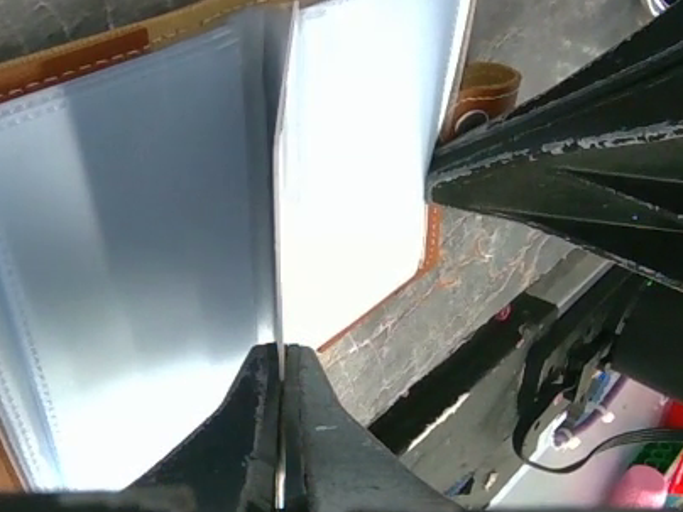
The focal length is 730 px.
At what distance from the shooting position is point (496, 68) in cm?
21.8

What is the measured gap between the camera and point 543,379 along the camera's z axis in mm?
367

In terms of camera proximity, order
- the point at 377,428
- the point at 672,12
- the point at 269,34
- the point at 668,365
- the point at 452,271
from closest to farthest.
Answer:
the point at 269,34, the point at 672,12, the point at 452,271, the point at 377,428, the point at 668,365

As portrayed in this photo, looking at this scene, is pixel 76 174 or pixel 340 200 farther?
pixel 340 200

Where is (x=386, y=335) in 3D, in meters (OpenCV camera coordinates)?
(0.014, 0.027, 0.244)

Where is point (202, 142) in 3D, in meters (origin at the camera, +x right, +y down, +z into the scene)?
(-0.028, -0.022, 0.143)

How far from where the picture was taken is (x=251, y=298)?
175 mm

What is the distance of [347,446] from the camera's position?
9.3 cm

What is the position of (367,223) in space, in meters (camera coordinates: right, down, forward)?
(0.007, -0.008, 0.198)

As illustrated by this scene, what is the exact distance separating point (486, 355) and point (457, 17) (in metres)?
0.183

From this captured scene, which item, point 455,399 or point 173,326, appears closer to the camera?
point 173,326

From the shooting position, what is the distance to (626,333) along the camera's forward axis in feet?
1.344

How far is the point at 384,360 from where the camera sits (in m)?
0.250

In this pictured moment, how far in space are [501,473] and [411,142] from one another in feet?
0.840

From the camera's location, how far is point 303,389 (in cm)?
11.7

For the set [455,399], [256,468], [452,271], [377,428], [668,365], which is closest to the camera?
[256,468]

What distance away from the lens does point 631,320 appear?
16.07 inches

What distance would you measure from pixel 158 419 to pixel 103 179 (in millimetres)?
63

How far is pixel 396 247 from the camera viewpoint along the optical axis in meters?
0.215

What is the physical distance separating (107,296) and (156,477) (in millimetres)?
64

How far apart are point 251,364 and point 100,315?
1.29 inches

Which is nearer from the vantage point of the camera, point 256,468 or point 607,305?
point 256,468

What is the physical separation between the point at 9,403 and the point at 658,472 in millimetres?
696
